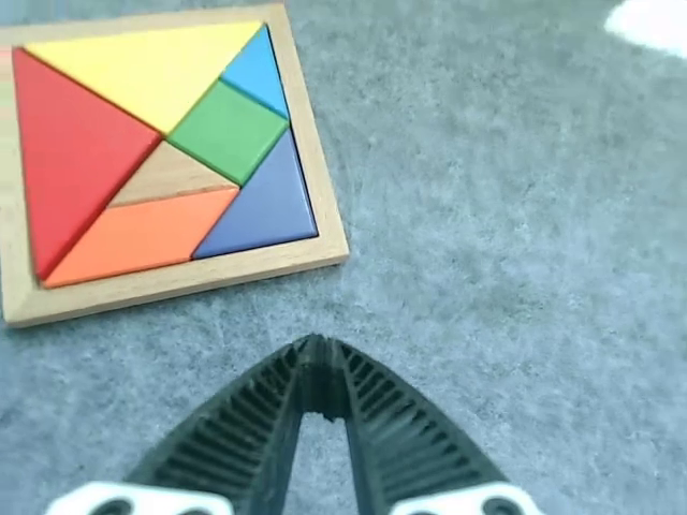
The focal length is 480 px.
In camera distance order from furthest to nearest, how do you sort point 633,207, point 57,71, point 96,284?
point 633,207, point 57,71, point 96,284

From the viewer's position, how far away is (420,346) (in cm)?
19.3

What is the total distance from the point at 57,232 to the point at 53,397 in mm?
58

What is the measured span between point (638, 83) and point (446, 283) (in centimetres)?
15.7

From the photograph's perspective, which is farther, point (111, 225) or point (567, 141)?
point (567, 141)

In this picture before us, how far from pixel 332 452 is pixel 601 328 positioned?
0.408 ft

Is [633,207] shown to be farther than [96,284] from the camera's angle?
Yes

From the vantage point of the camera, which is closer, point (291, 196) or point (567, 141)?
point (291, 196)

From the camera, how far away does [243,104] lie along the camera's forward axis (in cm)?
20.0

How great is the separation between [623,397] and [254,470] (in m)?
0.174

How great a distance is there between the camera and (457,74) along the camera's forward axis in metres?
0.235

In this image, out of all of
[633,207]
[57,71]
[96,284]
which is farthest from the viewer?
[633,207]

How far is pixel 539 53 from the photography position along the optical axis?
0.247 meters

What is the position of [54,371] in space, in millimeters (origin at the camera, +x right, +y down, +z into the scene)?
(-107, 40, 170)

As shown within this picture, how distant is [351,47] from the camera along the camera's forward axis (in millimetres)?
230

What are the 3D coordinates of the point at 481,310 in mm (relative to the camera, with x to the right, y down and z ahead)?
(51, 22, 202)

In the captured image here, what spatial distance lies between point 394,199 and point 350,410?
12.4 centimetres

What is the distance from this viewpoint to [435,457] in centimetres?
8.7

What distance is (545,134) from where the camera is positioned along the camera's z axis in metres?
0.232

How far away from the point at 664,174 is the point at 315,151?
172 millimetres

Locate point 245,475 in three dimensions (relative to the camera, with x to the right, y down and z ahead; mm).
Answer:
(-19, 37, 82)

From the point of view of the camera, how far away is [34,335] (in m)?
0.173

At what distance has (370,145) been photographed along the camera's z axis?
216 millimetres
